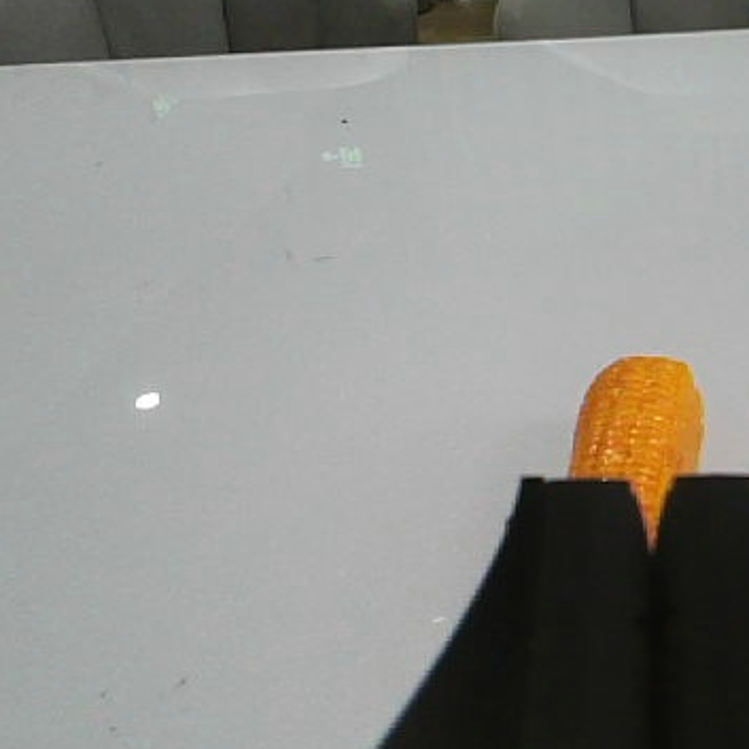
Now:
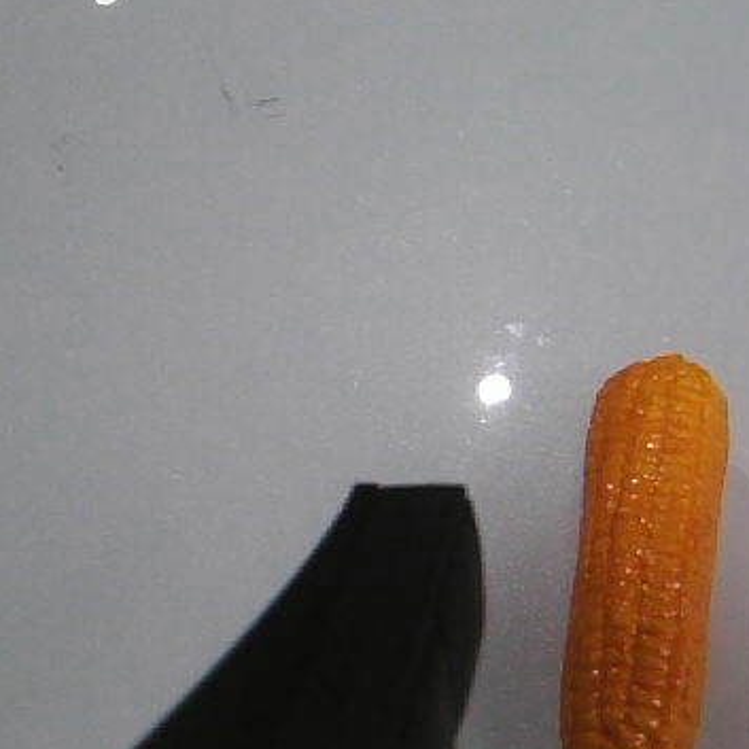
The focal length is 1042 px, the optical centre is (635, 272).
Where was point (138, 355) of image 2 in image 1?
[185, 408]
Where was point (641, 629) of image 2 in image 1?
hidden
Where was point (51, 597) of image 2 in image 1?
[74, 567]
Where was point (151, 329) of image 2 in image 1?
[200, 392]
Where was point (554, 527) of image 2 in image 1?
hidden
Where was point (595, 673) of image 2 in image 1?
hidden
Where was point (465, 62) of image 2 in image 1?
[492, 232]
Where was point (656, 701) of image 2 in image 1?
hidden
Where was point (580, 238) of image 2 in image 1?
[580, 331]
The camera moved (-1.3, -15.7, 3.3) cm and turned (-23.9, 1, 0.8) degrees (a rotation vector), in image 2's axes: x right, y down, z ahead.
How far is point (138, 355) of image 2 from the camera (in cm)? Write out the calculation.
Same point in image 1: (185, 408)
Lens distortion: small
Without the rotation = (185, 408) rotated by (23.9, -1, -0.8) degrees = (147, -30)
Disparity in y = -30 − 355 = -385 px
Pixels from centre = -30 − 272 = -302 px
Depth = (focal length × move down − pixels from centre × move ahead) / disparity = (1042 × (-15.7) − (-302) × 3.3) / (-385) = (-16359.4 − (-996.6)) / (-385) = -15362.8 / (-385) = 39.9 cm
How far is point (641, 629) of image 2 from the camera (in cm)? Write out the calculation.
Same point in image 1: hidden, so can't triangulate
Estimated depth ≈ 28.1 cm
